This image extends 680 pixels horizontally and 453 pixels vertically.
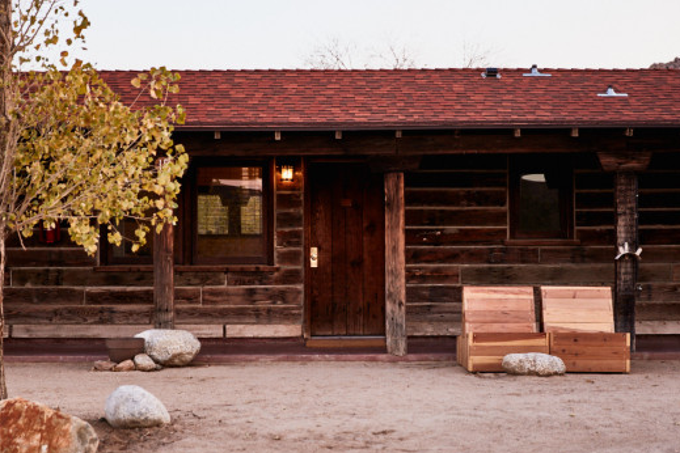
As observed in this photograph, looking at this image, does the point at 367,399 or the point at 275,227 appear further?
the point at 275,227

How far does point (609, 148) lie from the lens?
10393 millimetres

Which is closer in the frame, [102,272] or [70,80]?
[70,80]

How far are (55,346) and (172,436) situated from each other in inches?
247

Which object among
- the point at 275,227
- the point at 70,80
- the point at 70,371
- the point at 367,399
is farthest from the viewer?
the point at 275,227

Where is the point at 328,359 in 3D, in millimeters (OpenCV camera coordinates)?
(-148, 1672, 10712)

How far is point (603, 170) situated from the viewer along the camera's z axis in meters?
11.5

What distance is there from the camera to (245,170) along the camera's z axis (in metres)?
12.1

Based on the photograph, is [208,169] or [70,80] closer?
[70,80]

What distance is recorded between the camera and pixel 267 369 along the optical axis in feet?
32.9

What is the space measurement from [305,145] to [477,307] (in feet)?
9.42

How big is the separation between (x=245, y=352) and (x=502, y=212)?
411cm

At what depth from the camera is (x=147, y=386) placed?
8.71 metres

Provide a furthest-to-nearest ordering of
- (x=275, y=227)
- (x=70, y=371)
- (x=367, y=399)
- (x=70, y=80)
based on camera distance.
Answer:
(x=275, y=227)
(x=70, y=371)
(x=367, y=399)
(x=70, y=80)

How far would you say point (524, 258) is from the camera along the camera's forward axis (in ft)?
39.6

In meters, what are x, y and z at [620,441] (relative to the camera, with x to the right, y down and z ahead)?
(2.04, 1.56, 6.17)

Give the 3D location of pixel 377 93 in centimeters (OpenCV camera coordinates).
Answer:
(54, -190, 1221)

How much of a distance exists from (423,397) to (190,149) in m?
4.37

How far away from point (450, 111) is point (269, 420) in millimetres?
5530

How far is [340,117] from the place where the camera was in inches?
425

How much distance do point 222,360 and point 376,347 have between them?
7.40 feet

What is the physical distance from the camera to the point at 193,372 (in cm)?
974

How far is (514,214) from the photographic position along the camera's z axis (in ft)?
39.7
